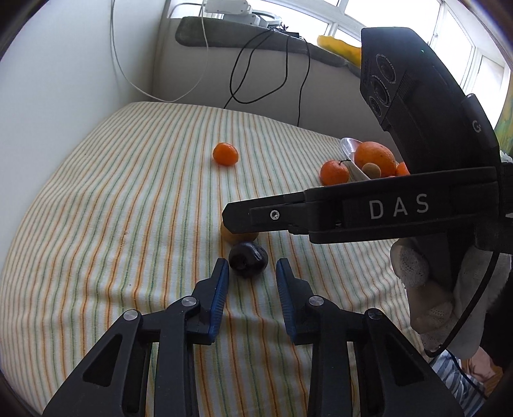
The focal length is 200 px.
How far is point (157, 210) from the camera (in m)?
0.14
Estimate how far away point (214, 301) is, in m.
0.08
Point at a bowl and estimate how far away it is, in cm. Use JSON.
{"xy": [350, 146], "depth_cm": 30.0}
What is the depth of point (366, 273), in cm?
15.5
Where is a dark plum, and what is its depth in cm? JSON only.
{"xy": [247, 258], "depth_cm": 12.0}
